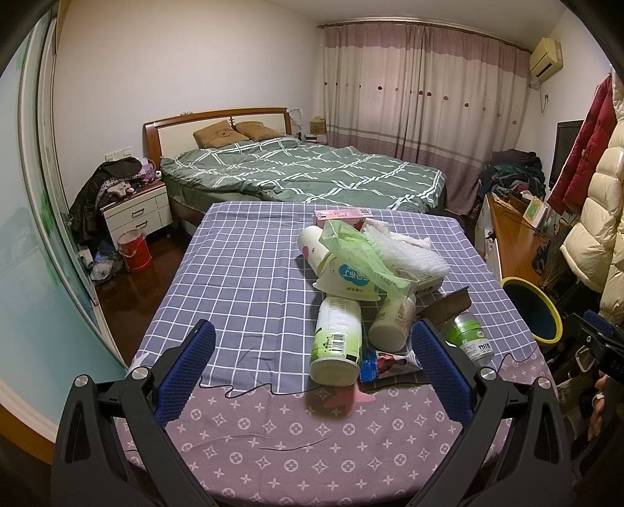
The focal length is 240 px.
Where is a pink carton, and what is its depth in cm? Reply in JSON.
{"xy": [354, 217], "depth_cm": 47.0}
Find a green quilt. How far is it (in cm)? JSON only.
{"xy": [284, 169], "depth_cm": 156.2}
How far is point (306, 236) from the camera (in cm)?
39.6
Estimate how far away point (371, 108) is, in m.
2.727
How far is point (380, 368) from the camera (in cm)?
22.7
